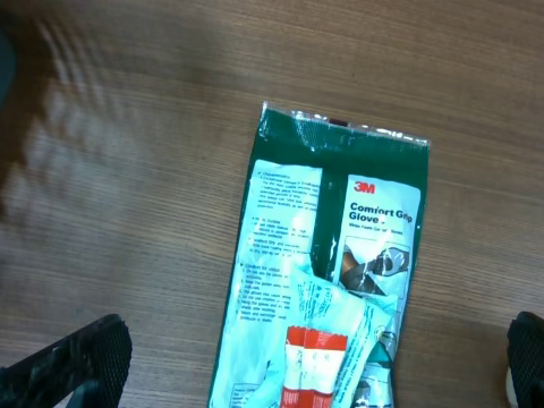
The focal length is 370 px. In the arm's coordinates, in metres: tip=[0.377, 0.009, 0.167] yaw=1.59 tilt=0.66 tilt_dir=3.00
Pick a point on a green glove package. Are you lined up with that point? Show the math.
Green glove package: at (329, 234)
Where the gripper would land if lowered straight down: (293, 301)
Gap right in the picture ≈ 0.026 m
Gap up in the picture ≈ 0.046 m
Picture right, in the arm's axes = (cos(yaw), sin(yaw)) = (cos(1.59), sin(1.59)) = (-0.019, 1.000)
Picture up, in the arm's axes = (-sin(yaw), cos(yaw)) = (-1.000, -0.019)
Move = gap right × picture right + gap up × picture up = 0.026 × (-0.019, 1.000) + 0.046 × (-1.000, -0.019) = (-0.046, 0.025) m
New position = tip + move = (0.377, 0.009) + (-0.046, 0.025) = (0.331, 0.034) m
Distance to move = √((-0.046)² + 0.025²) = 0.052 m
Lined up (within 0.02 m)? 0.052 ≥ 0.02, so no
